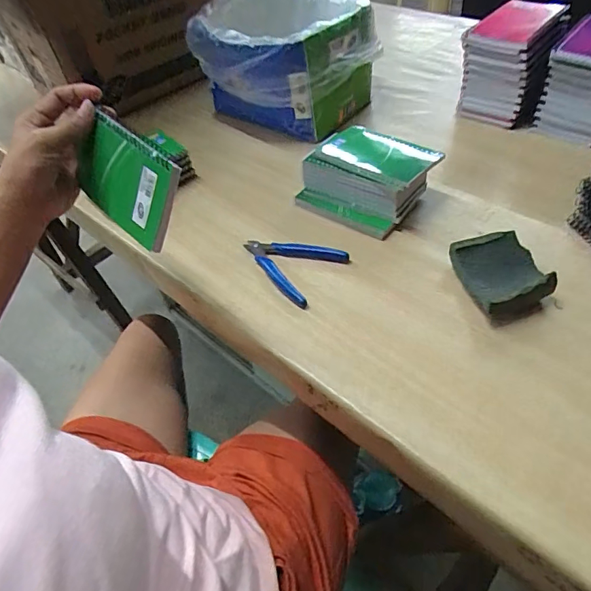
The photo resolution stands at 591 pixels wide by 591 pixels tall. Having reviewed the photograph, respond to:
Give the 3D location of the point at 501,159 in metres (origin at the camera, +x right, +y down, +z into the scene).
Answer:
(0.287, -0.189, 0.643)

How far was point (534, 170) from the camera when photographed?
615 mm

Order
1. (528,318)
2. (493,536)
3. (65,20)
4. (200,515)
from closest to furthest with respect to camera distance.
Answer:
(493,536) → (200,515) → (528,318) → (65,20)

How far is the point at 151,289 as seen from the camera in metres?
1.653

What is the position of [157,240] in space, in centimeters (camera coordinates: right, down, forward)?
(-12.0, -4.8, 40.2)

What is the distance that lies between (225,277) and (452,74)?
2.052 feet

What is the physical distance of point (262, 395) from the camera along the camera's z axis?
1414mm

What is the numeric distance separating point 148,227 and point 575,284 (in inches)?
16.65

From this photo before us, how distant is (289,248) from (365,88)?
31.9cm

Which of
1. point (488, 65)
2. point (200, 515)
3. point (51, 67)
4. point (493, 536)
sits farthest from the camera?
point (51, 67)

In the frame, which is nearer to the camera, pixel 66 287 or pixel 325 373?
pixel 325 373

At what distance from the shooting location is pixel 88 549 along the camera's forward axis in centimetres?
18.5

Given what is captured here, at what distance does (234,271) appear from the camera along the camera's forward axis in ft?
1.738

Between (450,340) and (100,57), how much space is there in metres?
0.713

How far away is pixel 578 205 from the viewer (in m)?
0.534

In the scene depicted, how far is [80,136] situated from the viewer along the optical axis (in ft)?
1.388

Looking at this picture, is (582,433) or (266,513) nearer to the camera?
(582,433)

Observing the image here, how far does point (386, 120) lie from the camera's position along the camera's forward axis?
768mm

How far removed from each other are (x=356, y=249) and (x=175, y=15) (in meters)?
0.569

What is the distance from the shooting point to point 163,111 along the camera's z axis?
2.640ft

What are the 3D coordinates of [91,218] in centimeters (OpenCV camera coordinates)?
(-28.7, -10.8, 65.0)

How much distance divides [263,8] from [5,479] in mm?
871
